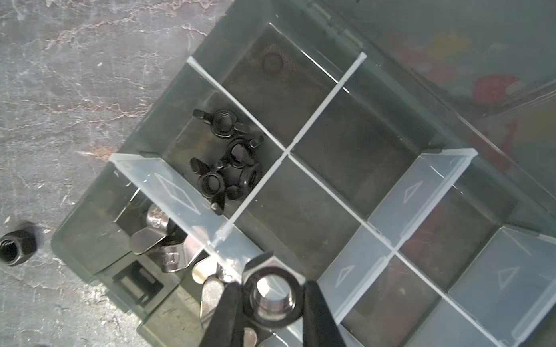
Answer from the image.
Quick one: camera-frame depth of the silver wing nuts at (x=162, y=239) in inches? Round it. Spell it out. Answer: seven inches
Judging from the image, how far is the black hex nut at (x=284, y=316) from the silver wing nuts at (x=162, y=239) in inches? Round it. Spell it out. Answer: five inches
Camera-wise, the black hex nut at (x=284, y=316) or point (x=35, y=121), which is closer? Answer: the black hex nut at (x=284, y=316)
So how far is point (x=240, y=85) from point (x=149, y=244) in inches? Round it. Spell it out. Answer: five inches
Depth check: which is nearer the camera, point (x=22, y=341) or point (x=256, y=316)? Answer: point (x=256, y=316)
